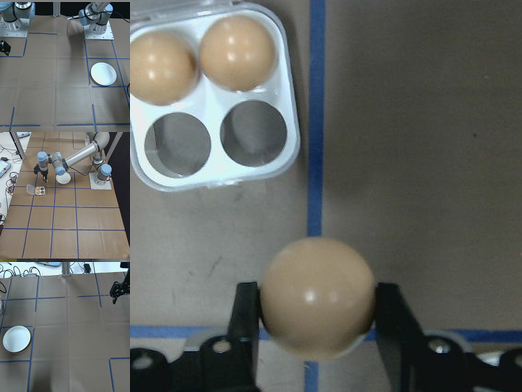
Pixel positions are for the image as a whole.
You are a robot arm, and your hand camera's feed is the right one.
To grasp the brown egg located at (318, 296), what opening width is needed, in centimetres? I'd say 3.7 cm.
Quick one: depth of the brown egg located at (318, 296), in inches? It's roughly 5.2 in from the lens.
